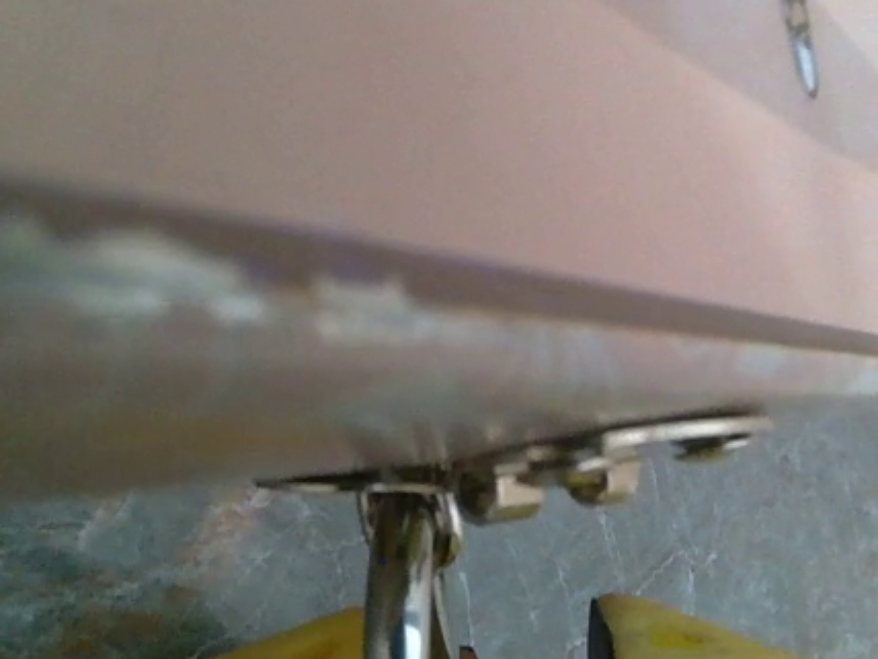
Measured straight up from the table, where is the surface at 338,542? 0.0 centimetres.
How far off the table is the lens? 9.9 centimetres.
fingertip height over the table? 3.5 centimetres.
